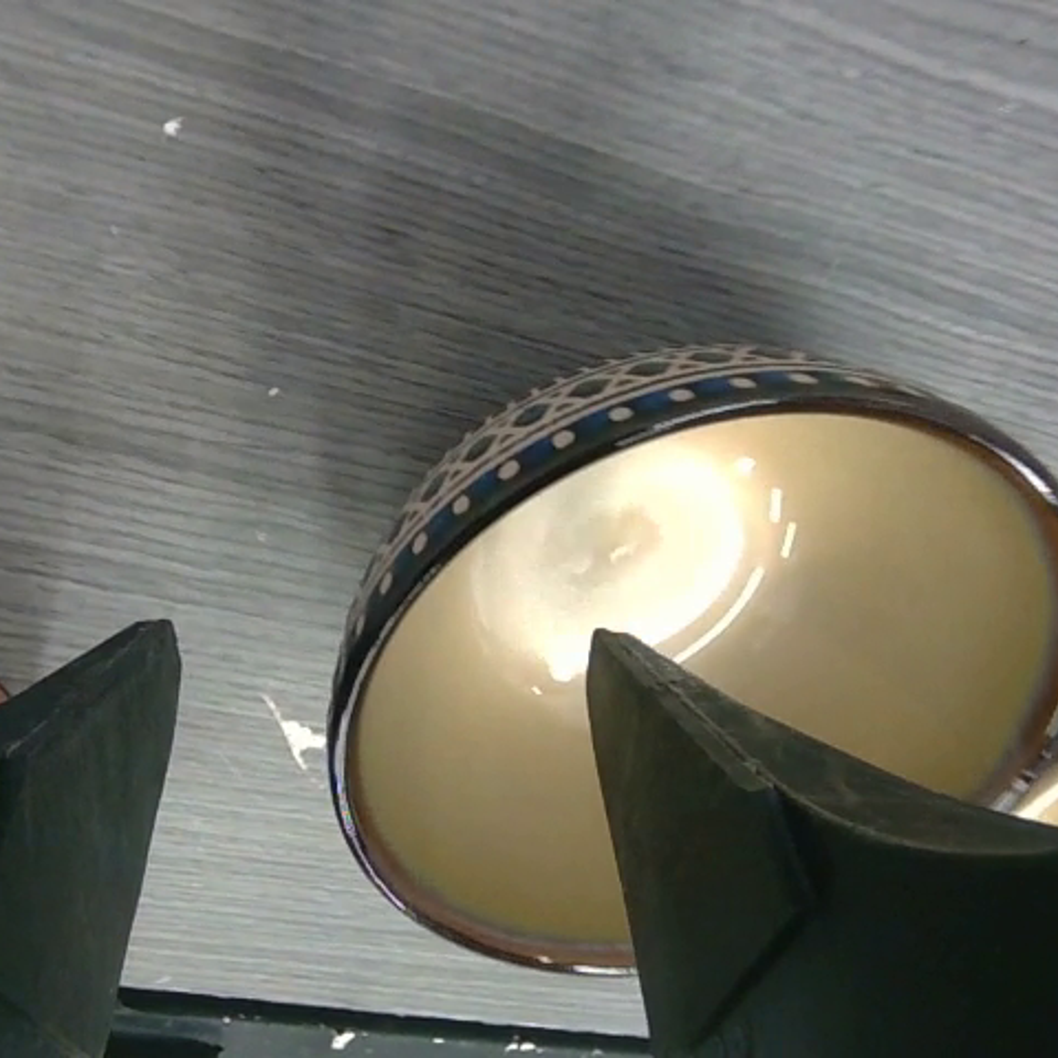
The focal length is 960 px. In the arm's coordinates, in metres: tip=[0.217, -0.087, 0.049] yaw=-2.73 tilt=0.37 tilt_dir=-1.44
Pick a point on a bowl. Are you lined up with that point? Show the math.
Bowl: pixel (735, 501)
Spot straight below the gripper: (374, 649)
Offset right in the image ~ 0.066 m
Offset up in the image ~ 0.013 m
Image right, in the arm's axes = (cos(yaw), sin(yaw)) = (cos(-2.73), sin(-2.73)) = (-0.916, -0.400)
Image up, in the arm's axes = (-sin(yaw), cos(yaw)) = (0.400, -0.916)
Move = offset right * image right + offset up * image up = 0.066 * (-0.916, -0.400) + 0.013 * (0.400, -0.916) = (-0.055, -0.038) m
Target = tip + move = (0.217, -0.087) + (-0.055, -0.038) = (0.162, -0.125) m
Length of the move = sqrt((-0.055)**2 + (-0.038)**2) = 0.067 m
Lined up (within 0.02 m)? 0.067 >= 0.02, so no
